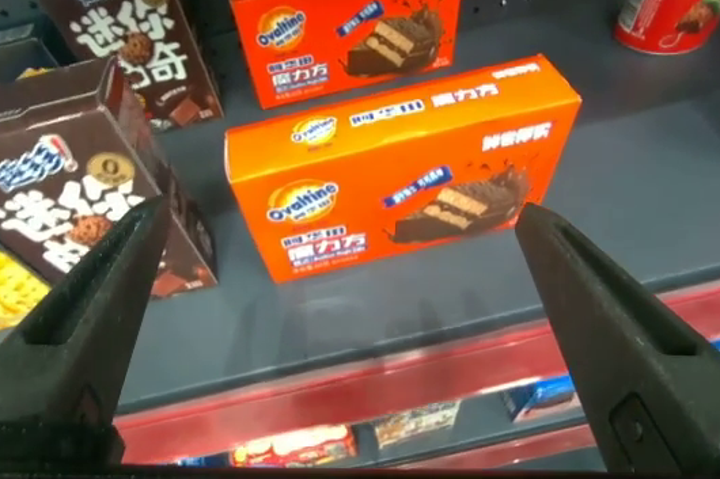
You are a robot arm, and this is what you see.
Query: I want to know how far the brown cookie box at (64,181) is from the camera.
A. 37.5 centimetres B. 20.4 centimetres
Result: B
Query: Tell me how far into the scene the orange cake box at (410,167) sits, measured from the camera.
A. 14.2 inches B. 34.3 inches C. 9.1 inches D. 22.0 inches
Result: C
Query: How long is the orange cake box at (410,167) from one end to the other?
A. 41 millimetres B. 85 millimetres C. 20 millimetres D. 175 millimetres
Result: D
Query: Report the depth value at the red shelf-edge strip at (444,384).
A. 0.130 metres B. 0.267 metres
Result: B
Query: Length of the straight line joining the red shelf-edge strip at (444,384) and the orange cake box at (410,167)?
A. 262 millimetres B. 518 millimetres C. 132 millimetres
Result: C
